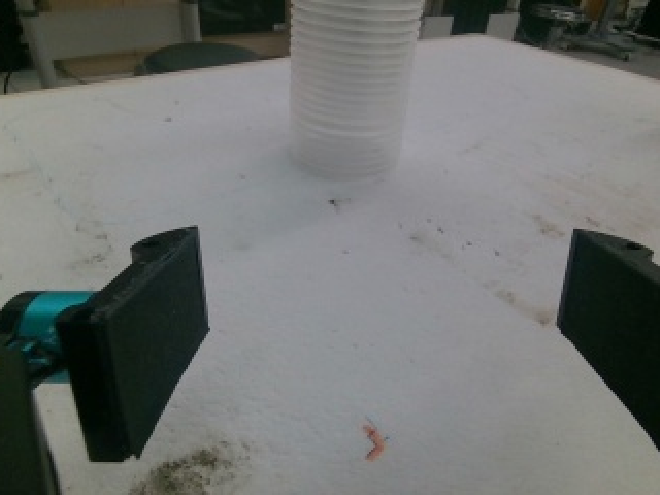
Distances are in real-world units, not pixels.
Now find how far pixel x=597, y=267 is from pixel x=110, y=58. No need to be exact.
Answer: 1968 mm
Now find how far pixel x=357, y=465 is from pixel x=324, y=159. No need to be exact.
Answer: 175 mm
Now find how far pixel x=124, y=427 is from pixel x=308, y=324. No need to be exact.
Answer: 103 mm
